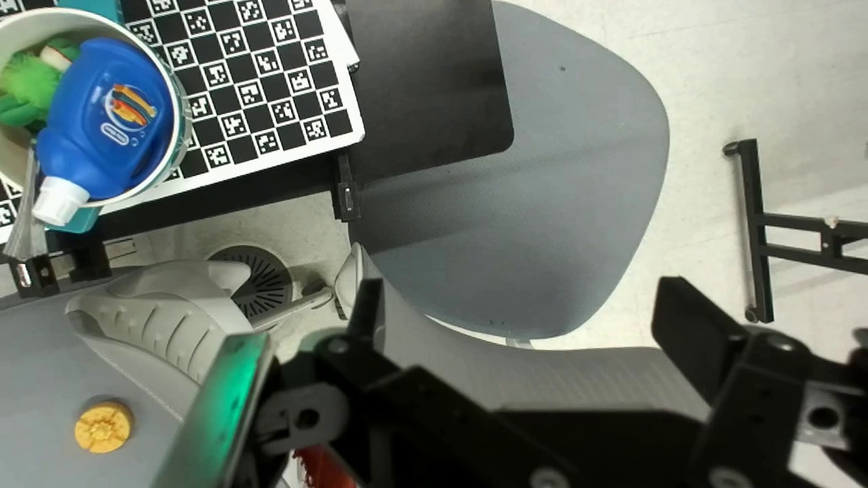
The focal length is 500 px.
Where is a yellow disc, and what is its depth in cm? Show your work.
Pixel: (104, 425)
Endpoints: (87, 410), (121, 444)
Size in pixels = √((121 − 87)² + (444 − 410)²) = 48 px
True size ≈ 7.0 cm
Depth = focal length × true size ÷ size in pixels = 500 × 7.0 ÷ 48 = 72.9 cm
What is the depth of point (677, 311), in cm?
15.1
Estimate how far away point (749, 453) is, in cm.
8.0
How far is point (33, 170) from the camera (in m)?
0.32
